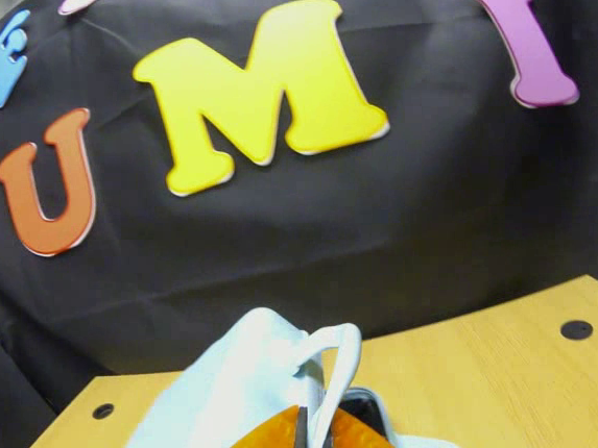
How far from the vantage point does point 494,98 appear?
0.395 m

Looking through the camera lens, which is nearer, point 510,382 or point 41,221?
point 510,382

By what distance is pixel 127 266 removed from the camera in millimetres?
521

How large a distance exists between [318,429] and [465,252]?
42.5 cm

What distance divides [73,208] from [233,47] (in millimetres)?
424

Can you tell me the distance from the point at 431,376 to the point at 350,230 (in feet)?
0.834

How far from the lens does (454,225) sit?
439 mm

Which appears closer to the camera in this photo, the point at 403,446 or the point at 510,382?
the point at 403,446

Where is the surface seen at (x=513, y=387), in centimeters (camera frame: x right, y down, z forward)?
(25.4, 21.0, 28.3)

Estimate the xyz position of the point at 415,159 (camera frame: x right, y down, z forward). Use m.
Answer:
(0.159, -0.104, 0.430)

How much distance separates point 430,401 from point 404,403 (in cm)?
3.3

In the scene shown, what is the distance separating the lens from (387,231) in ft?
1.487

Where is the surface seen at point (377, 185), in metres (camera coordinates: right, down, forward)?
(0.106, -0.061, 0.444)

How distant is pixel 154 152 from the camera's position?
0.479 meters

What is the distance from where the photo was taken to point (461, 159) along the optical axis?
421 millimetres

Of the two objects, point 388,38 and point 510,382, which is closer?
point 510,382

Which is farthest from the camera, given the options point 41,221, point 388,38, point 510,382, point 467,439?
point 41,221

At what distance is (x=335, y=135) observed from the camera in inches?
17.21

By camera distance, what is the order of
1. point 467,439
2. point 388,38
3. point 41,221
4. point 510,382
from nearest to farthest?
point 467,439 < point 510,382 < point 388,38 < point 41,221

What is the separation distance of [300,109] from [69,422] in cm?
74.2

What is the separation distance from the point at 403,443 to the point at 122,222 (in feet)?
1.792

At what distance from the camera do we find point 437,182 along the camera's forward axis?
0.432 metres

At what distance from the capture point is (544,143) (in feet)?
1.293
